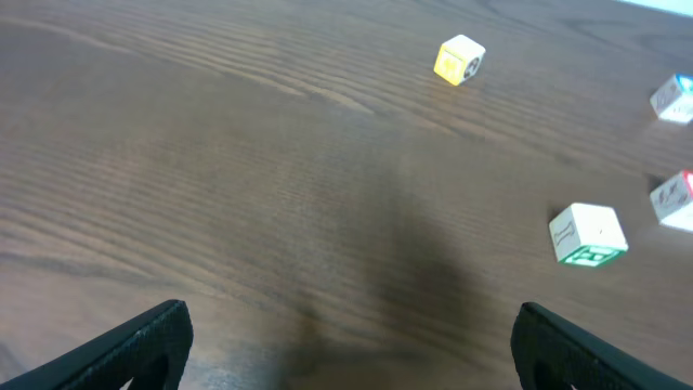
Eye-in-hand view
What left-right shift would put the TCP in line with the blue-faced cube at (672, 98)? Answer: right: 0.308 m
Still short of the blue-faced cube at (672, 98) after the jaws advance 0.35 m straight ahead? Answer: no
